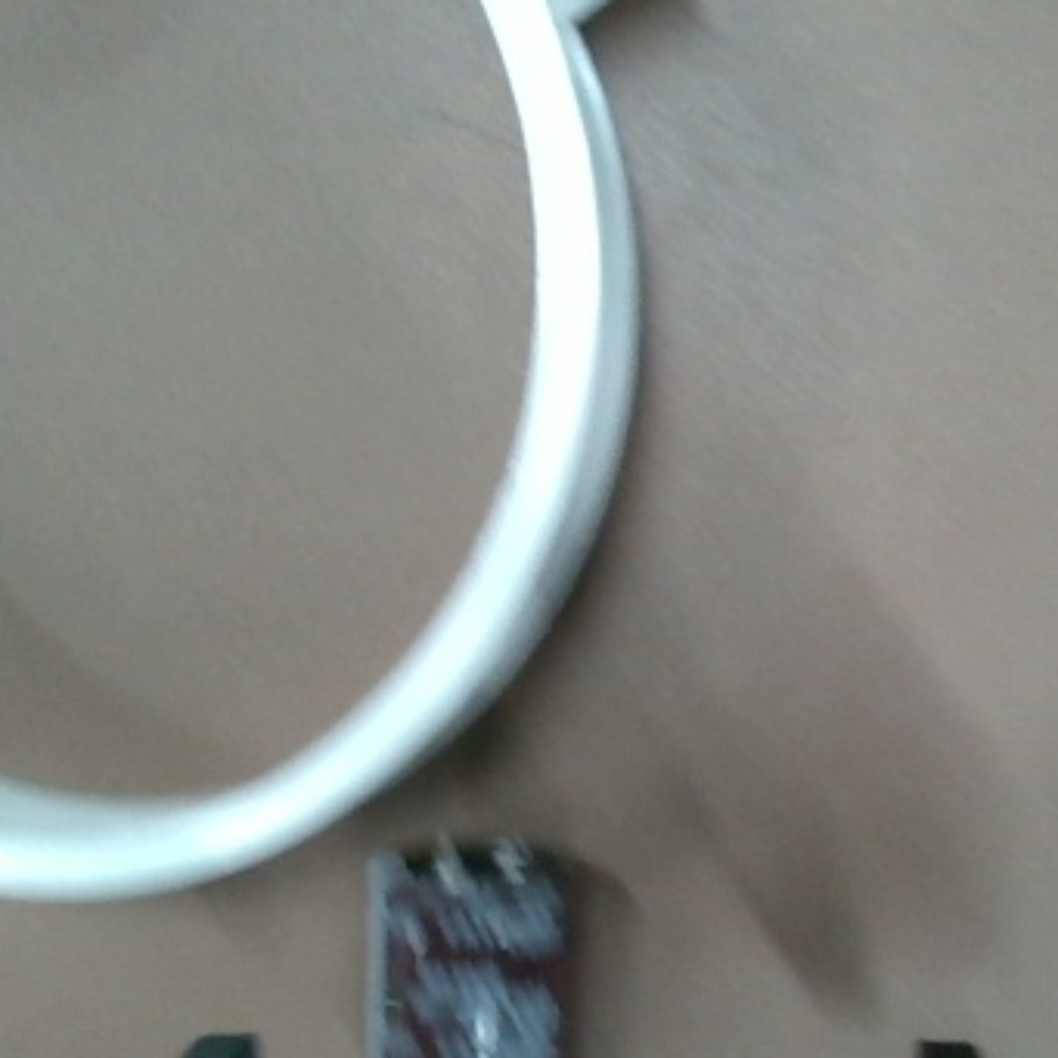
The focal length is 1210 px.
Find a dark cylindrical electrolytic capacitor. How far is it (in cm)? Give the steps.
Pixel: (470, 923)
Opposite edges: (370, 1040), (566, 1040)
Size in pixels = 566 − 370 = 196 px
Actual size ≈ 2.6 cm
Depth = focal length × actual size / size in pixels = 1210 × 2.6 / 196 = 16.1 cm
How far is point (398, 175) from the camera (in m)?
0.171
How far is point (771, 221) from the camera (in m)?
0.164
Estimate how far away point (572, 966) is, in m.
0.178
